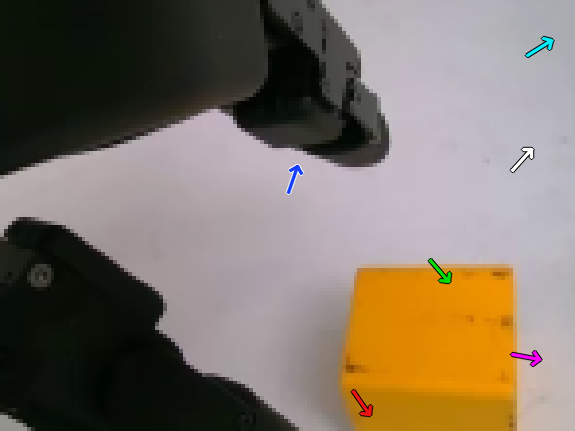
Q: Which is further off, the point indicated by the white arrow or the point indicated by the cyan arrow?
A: the point indicated by the cyan arrow
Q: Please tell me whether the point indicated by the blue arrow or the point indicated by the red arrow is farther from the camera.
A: the point indicated by the blue arrow
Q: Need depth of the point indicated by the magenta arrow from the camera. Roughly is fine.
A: 238 mm
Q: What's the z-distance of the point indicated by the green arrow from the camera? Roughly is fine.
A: 212 mm
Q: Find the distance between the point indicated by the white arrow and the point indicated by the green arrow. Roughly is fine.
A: 119 mm
